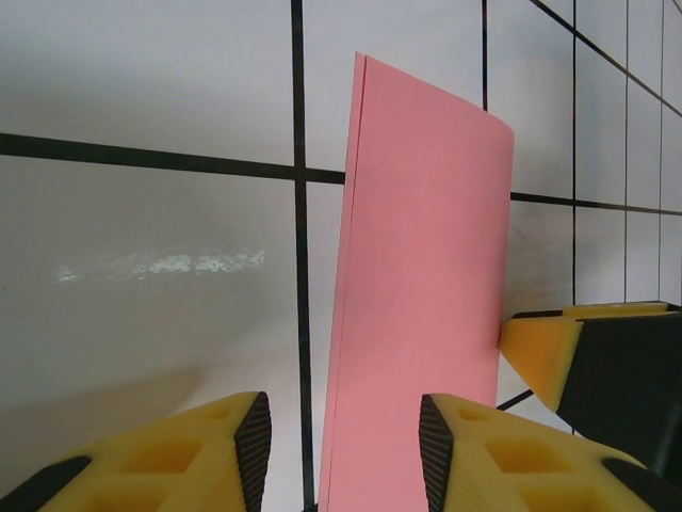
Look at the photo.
(1) Between the spot at [662, 258] and the spot at [130, 252], which is further from where the shot was taken?
Solution: I think the spot at [662, 258].
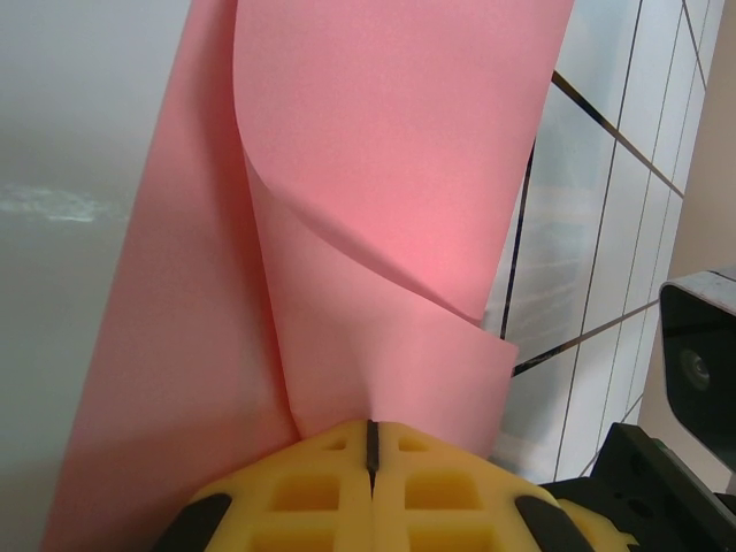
(2) Between the spot at [720, 403] and the spot at [168, 435], which is further from where the shot was taken?
Solution: I think the spot at [720, 403].
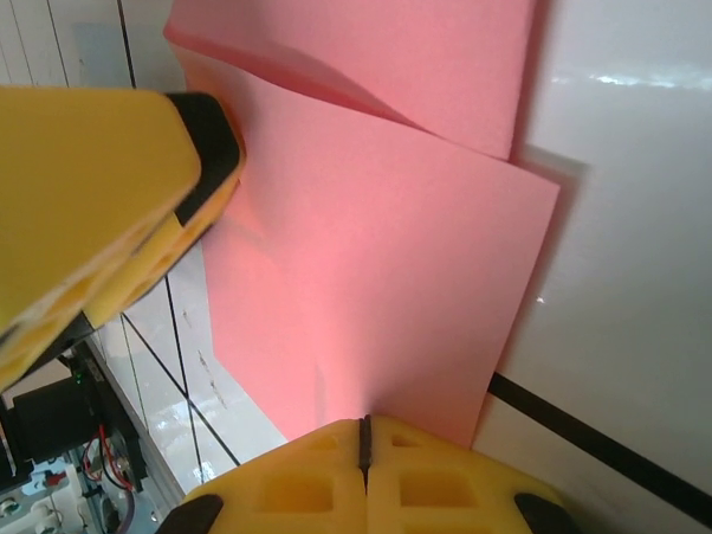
(3) Between the spot at [47, 15] and the spot at [547, 432], which is further from where the shot was taken?
Solution: I think the spot at [47, 15].
